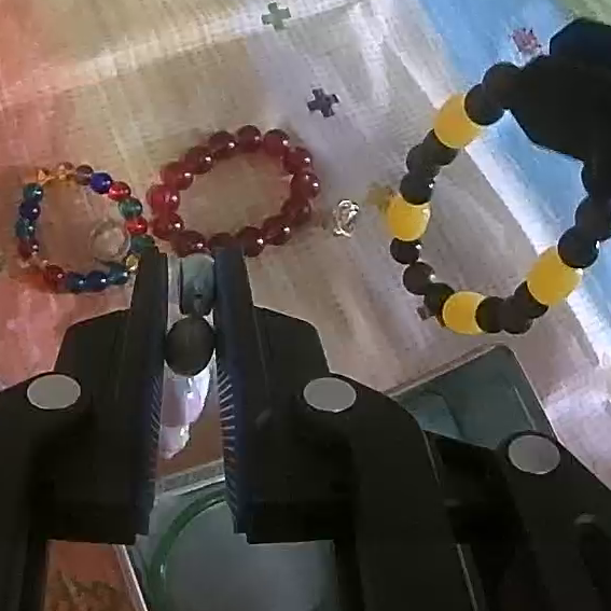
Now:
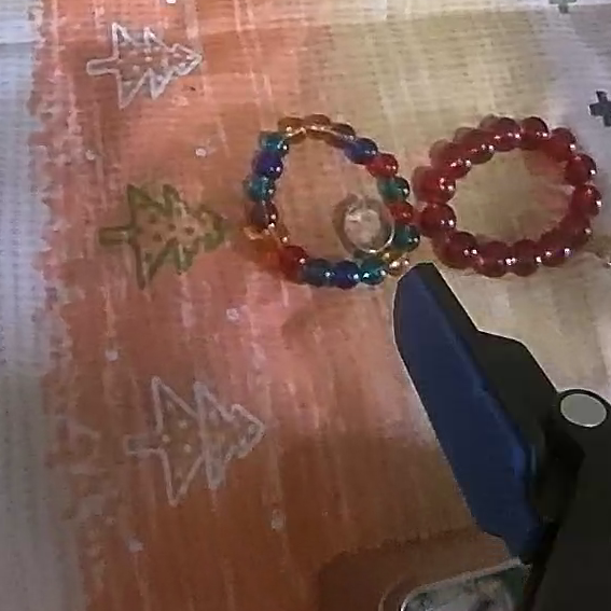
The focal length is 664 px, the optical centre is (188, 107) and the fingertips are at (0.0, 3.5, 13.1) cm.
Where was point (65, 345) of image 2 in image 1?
out of view
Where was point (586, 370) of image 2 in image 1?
[327, 325]
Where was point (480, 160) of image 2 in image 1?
[202, 170]
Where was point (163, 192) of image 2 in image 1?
out of view
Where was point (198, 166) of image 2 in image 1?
out of view
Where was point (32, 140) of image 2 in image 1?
out of view
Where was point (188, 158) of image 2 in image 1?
out of view
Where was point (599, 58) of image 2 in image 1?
[316, 61]
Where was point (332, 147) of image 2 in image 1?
[79, 185]
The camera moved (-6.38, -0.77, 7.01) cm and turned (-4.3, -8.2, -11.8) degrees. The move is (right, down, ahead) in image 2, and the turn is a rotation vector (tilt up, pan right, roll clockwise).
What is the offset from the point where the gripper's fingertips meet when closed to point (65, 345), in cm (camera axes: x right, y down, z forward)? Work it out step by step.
Match in image 1: out of view, so can't triangulate
Depth ≈ 19.1 cm
Right of the camera ≈ -3.8 cm
Down from the camera ≈ 7.3 cm
From the fingertips = (right, down, depth) - fingertips = (-3.8, 7.3, 19.1) - (0.0, 3.5, 13.1) = (-3.8, 3.8, 6.0) cm
Between the fingers? no
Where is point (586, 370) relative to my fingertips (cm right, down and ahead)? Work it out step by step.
Match in image 1: (327, 325)
Lens distortion: too large to triangulate
Depth ≈ 19.2 cm
Right of the camera ≈ 14.2 cm
Down from the camera ≈ 9.4 cm
From the fingertips = (right, down, depth) - fingertips = (14.2, 9.4, 19.2) - (0.0, 3.5, 13.1) = (14.2, 5.9, 6.1) cm
Between the fingers? no
